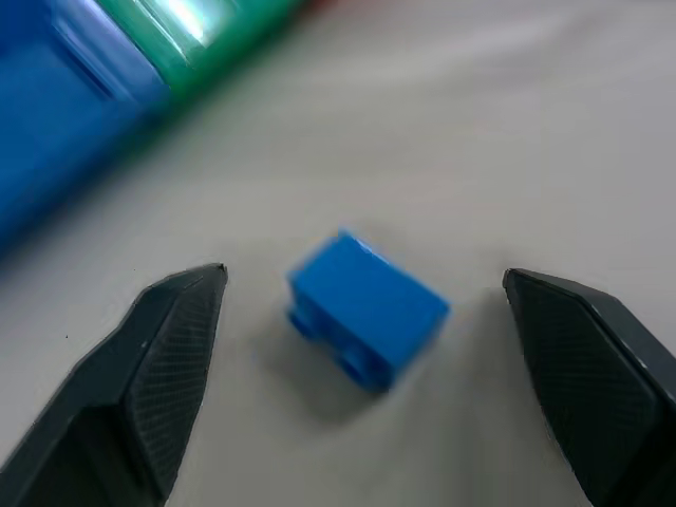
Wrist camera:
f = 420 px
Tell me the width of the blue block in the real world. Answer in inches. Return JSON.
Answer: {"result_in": 1.4}
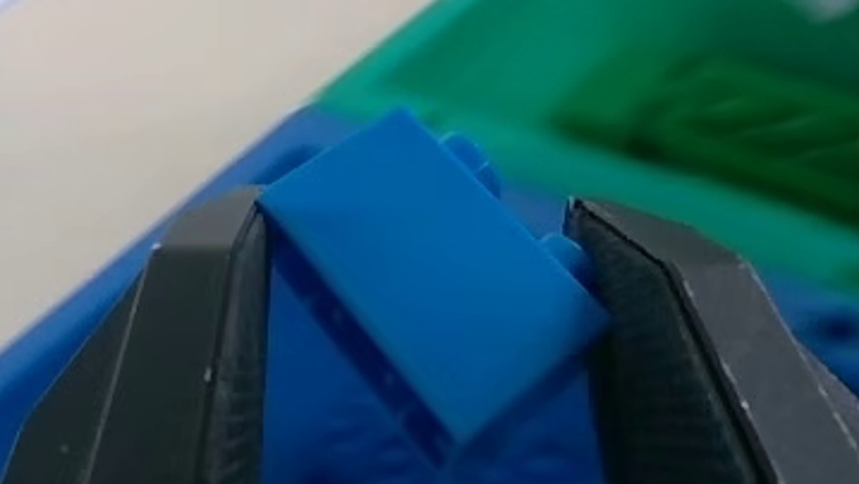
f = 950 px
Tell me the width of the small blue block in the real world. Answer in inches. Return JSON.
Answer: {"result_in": 0.8}
